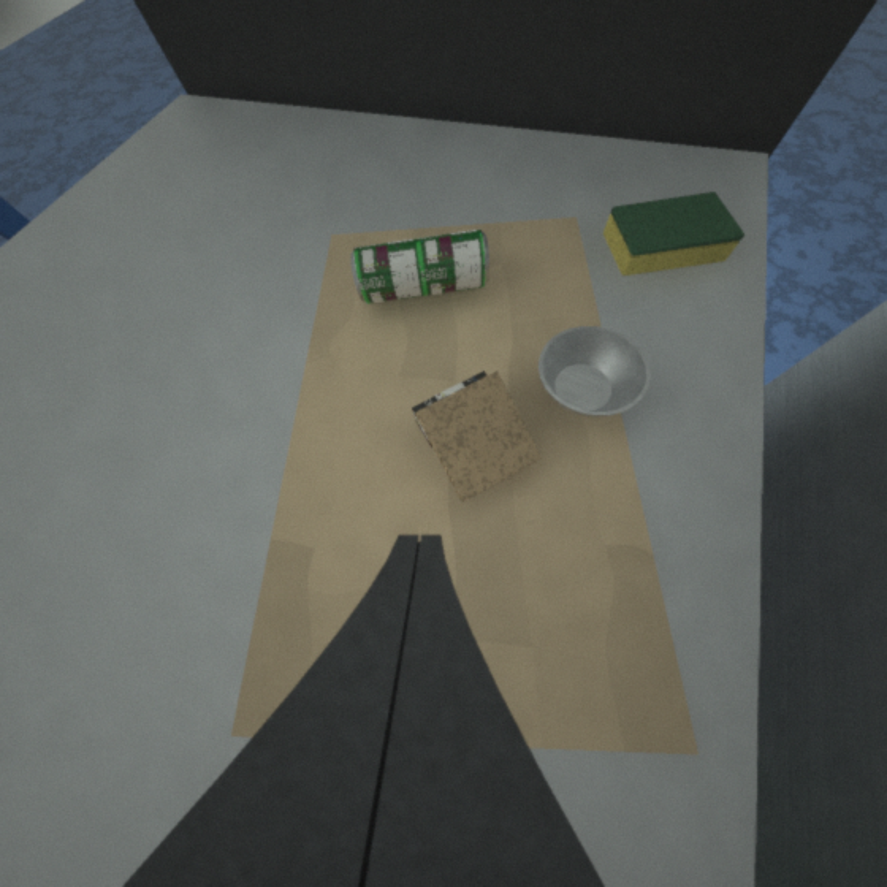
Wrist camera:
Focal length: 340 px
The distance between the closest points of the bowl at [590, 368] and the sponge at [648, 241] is 11.2 cm.
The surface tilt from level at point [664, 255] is 88 deg.
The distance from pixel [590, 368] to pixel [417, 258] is 19.2 cm.
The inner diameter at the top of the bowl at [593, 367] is 8.2 cm.
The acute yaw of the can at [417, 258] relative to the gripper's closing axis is 6 deg.
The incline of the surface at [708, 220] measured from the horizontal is 0 deg.
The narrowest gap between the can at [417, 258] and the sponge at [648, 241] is 14.3 cm.
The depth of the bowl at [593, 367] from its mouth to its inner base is 2.8 cm.
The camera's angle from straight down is 24 deg.
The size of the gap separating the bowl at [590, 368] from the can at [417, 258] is 10.0 cm.
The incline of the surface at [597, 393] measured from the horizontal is 0 deg.
